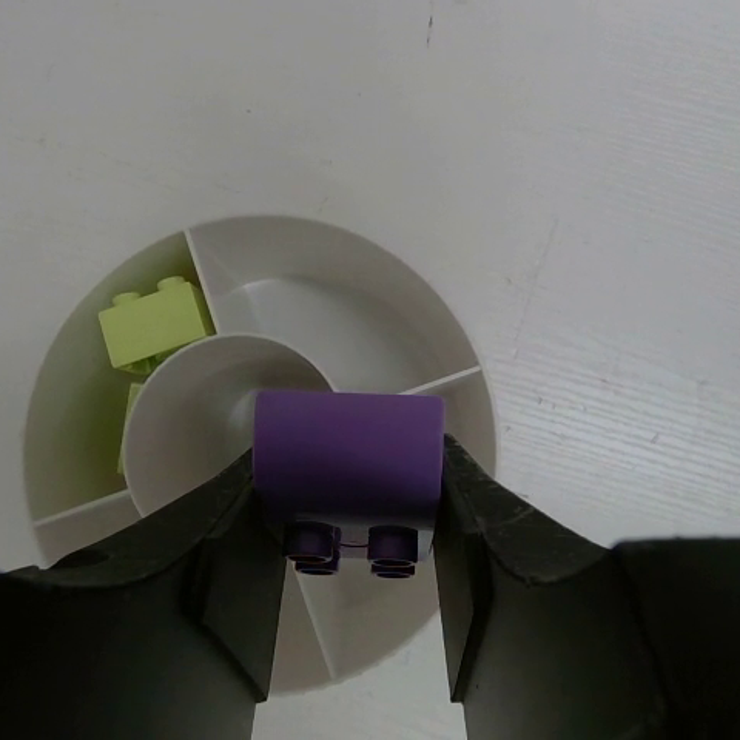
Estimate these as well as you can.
Determine whether the yellow-green brick at (147, 327) is positioned to the right of the gripper in the frame. Return a boolean. -> false
Along the gripper's axis, how far is the yellow-green brick at (147, 327) ahead of the jaws (centimeters)? No need to be exact. Just the number. -> 5
Figure out the distance from the fingertips to the purple lego at (344, 461). Answer in centimeters. No need to be exact. Just the number. -> 5
